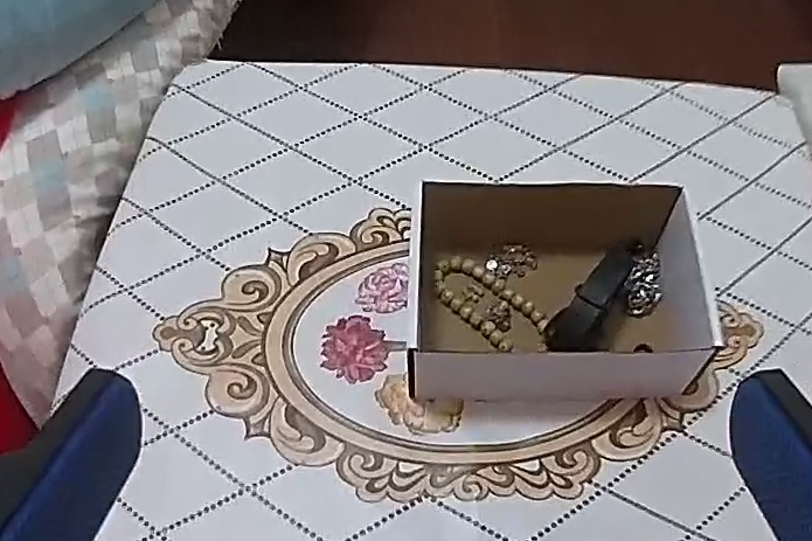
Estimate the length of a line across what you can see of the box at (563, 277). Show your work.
Actual size ≈ 13.7 cm
Endpoints: (563, 401), (564, 185)
Size in the image = sqrt((564 - 563)^2 + (401 - 185)^2) = 216 px
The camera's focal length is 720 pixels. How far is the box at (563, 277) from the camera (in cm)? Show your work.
Depth = focal length * actual size / size in the image = 720 * 13.7 / 216 = 45.7 cm
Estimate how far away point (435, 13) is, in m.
1.390
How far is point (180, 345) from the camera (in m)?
0.445
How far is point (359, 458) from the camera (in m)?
0.402
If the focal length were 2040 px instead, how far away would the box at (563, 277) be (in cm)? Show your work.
Depth = focal length * actual size / size in the image = 2040 * 13.7 / 216 = 129.4 cm
